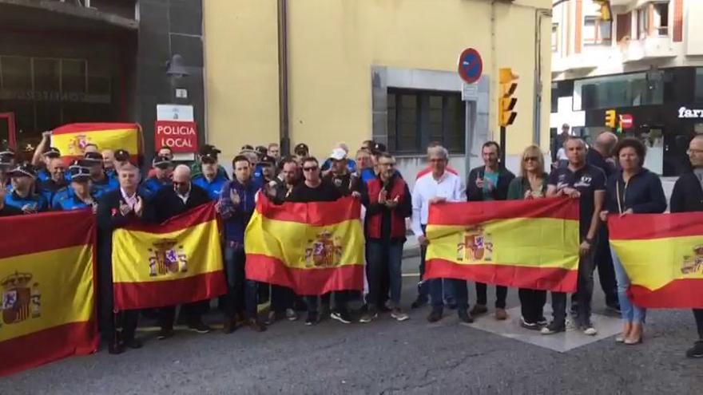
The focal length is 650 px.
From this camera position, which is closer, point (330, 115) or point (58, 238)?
point (58, 238)

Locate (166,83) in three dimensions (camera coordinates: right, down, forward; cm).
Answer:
(-329, -204, 1155)

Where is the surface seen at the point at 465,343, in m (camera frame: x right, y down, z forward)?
(1.04, 1.34, 5.93)

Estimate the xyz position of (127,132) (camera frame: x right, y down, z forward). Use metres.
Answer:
(-3.11, -0.91, 9.00)

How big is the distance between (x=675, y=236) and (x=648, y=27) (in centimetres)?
3406

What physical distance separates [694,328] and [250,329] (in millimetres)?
4335

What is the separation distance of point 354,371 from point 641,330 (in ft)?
8.74

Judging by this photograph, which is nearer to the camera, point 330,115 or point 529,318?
point 529,318

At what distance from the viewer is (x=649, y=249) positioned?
18.5 ft

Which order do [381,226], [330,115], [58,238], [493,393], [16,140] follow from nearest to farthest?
[493,393] < [58,238] < [381,226] < [16,140] < [330,115]

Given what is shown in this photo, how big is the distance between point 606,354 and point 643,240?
1040 millimetres

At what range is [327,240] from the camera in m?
6.67

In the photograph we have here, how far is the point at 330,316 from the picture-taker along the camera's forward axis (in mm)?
6957

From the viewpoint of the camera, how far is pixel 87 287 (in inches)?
233

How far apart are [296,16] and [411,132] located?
13.8 feet

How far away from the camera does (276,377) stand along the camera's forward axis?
5125mm

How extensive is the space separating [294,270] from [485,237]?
194cm

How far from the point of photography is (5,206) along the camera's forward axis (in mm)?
5648

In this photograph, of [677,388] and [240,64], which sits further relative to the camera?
[240,64]

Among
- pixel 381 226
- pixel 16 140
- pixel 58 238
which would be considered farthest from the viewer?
pixel 16 140

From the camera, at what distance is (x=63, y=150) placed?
8.71 meters

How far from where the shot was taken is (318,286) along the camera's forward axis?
21.7 feet

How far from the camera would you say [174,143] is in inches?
452
